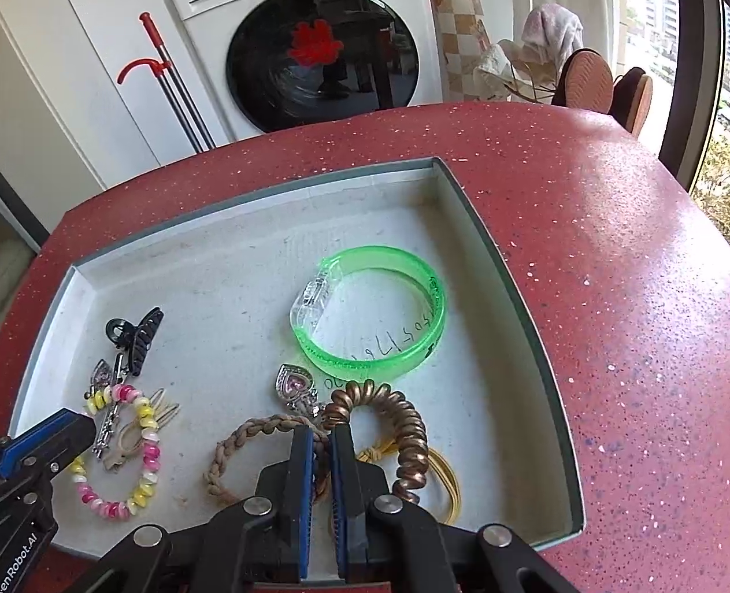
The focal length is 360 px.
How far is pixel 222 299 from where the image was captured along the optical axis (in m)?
0.20

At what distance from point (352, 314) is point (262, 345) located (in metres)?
0.05

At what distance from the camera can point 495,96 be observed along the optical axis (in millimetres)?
675

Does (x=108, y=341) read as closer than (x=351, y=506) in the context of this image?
No

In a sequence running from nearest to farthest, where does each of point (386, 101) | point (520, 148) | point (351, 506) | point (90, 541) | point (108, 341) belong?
point (351, 506) < point (90, 541) < point (108, 341) < point (520, 148) < point (386, 101)

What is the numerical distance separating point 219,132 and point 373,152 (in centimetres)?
80.2

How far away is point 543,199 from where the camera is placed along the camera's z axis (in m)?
0.23

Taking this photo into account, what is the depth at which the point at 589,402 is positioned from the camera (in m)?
0.14

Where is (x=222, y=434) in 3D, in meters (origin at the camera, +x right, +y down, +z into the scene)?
(-0.066, 0.064, 0.147)

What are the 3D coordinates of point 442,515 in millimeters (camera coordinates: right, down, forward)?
(32, 82, 115)

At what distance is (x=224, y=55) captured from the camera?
2.323ft

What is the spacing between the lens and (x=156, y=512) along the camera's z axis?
0.406 feet

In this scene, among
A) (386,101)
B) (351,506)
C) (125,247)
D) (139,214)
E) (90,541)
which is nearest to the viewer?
(351,506)

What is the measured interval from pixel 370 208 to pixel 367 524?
195mm

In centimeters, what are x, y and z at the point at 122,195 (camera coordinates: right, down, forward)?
(-29.0, -13.8, 35.3)

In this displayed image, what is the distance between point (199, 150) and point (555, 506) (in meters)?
0.88

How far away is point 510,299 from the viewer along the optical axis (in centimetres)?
14.2

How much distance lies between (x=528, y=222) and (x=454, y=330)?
0.10m

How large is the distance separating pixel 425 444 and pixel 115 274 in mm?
254

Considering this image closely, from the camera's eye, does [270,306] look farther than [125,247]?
No

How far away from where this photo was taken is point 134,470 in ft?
0.45

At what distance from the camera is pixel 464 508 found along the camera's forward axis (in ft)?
0.38
